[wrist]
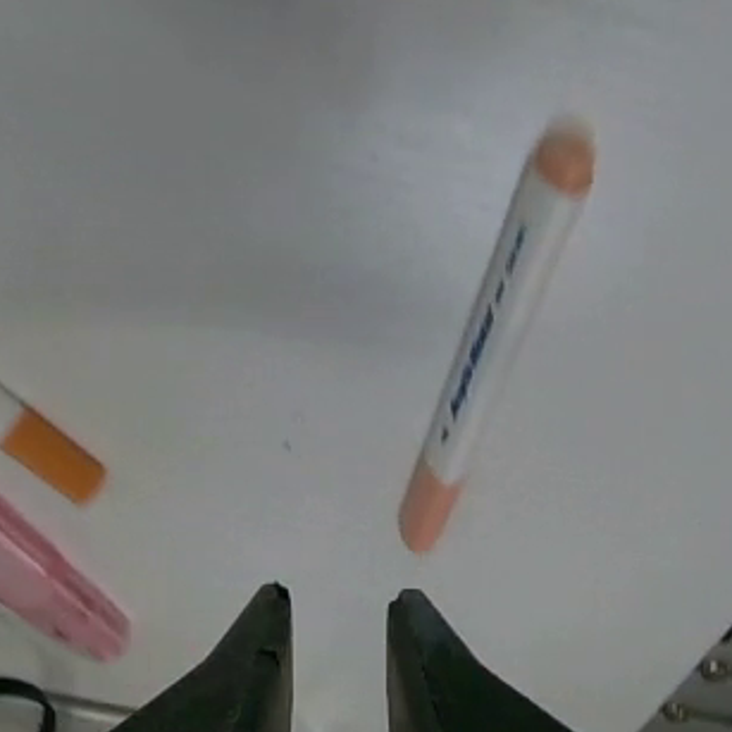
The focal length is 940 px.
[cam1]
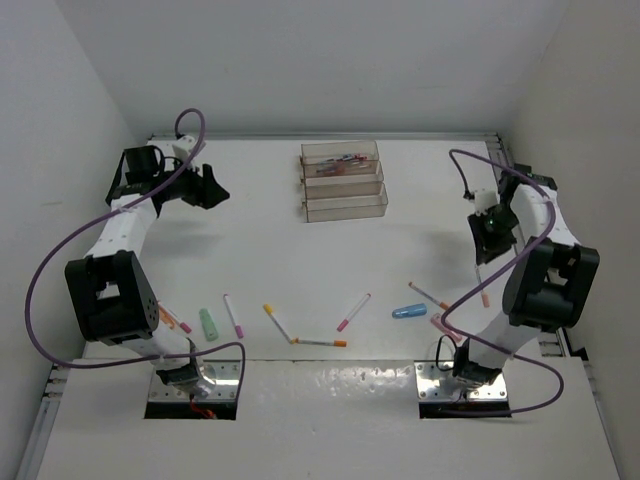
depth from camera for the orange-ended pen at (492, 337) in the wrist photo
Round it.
Roughly 9 in
